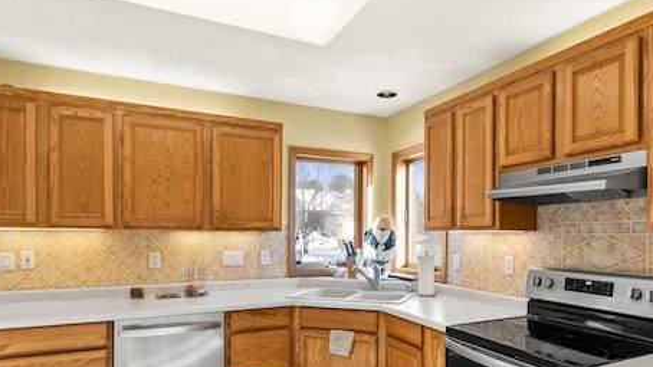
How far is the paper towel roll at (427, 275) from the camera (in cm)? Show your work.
Edges: (426, 254), (426, 296)
Real size ~ 31.0 cm
Size in the image = 296 - 254 = 42 px
Focal length ~ 440 px
Depth = focal length * real size / size in the image = 440 * 31.0 / 42 = 324.8 cm
